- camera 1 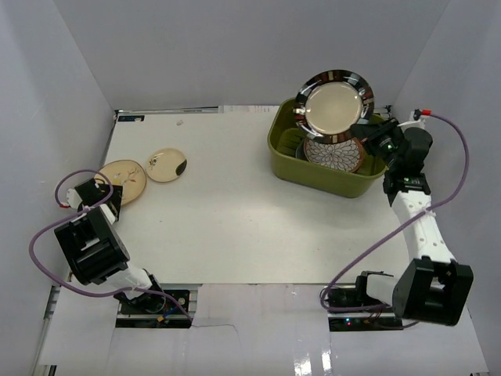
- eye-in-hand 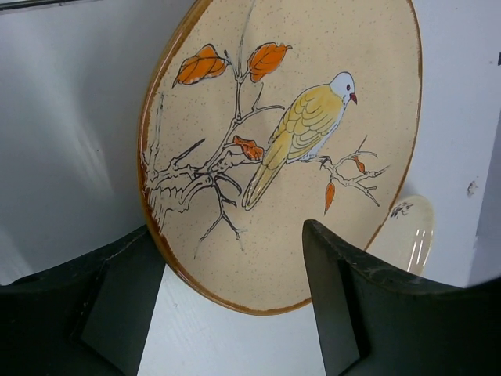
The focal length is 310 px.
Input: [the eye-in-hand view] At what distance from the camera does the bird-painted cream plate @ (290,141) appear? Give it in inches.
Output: 6.3
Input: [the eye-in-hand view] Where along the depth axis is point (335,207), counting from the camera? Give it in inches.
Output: 7.8
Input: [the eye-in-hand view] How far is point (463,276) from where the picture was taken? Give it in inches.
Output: 20.3
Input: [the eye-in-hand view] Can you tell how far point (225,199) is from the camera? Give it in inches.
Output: 5.7
